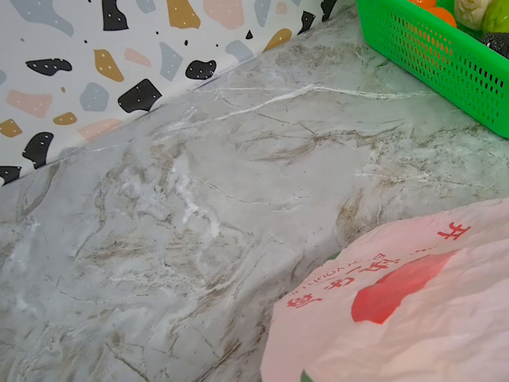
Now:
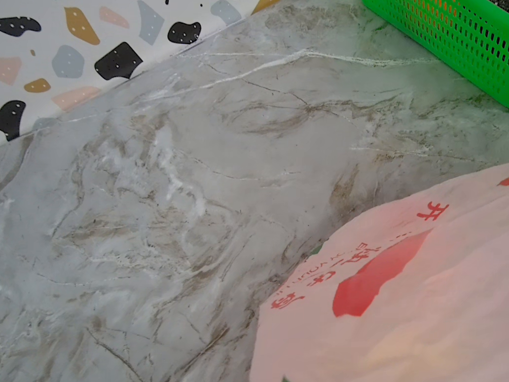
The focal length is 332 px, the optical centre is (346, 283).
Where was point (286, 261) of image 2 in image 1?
[295, 279]
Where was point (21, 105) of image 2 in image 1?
[50, 136]
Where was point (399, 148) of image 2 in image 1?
[401, 174]
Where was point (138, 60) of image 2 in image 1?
[158, 95]
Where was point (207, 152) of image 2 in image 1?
[221, 178]
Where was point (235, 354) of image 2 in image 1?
[246, 367]
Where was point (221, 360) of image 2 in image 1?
[233, 373]
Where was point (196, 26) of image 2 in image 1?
[212, 64]
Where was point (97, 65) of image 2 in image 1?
[120, 99]
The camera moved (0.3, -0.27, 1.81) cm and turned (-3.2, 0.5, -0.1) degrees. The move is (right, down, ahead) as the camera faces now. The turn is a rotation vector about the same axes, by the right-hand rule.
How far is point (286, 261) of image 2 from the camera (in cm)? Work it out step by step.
Same point in image 1: (295, 279)
Lens distortion: small
With the camera's turn undone = (295, 279) rotated by (3.2, -0.5, 0.1) degrees = (292, 260)
Shift in x = 292 − 286 = 6 px, too small to triangulate
Estimated depth ≈ 32.6 cm
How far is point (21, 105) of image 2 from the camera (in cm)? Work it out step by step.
Same point in image 1: (50, 136)
Lens distortion: small, but non-square pixels can throw off triangulation
Estimated depth ≈ 42.1 cm
